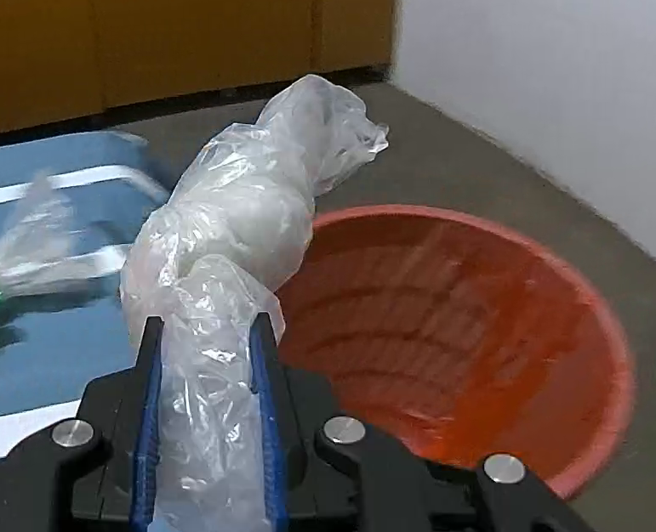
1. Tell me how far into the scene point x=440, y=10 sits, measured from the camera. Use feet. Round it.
Approximately 5 feet.
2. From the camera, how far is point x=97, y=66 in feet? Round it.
Approximately 5 feet.
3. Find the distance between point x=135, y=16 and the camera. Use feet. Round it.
Approximately 5 feet.
